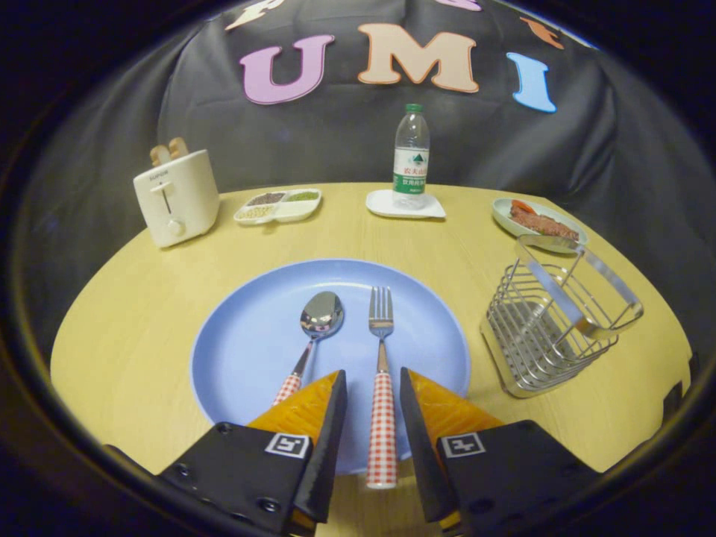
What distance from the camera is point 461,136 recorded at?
612 millimetres

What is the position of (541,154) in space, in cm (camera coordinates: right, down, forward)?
(63.5, -48.7, 59.4)

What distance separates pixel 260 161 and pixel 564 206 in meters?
1.170

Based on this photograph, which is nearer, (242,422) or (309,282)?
(242,422)

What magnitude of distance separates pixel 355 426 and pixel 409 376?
0.197 ft

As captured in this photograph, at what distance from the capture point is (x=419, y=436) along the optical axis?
71 mm

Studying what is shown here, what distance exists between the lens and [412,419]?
0.086 m

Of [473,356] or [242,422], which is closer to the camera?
[242,422]

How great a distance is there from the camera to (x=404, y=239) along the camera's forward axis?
0.370 metres

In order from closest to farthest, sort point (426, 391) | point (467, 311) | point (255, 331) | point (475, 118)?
point (426, 391) → point (255, 331) → point (467, 311) → point (475, 118)

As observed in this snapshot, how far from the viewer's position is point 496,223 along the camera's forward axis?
42.9cm

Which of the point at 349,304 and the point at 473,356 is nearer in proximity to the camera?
the point at 473,356

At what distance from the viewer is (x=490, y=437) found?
5.4 cm

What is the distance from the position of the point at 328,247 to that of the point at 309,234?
5.8 cm

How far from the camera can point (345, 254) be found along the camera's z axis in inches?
13.17

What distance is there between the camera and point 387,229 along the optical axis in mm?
398

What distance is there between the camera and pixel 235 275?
0.298m

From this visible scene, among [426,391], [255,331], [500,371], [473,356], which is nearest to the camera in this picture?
[426,391]

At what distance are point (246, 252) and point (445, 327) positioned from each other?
0.301 meters

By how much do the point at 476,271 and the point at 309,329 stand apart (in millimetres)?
226

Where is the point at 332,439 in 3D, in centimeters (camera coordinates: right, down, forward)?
(-1.3, 7.9, 7.5)

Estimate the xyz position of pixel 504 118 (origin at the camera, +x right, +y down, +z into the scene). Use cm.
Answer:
(45.7, -57.8, 54.0)

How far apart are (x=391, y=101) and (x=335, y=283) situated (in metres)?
0.663
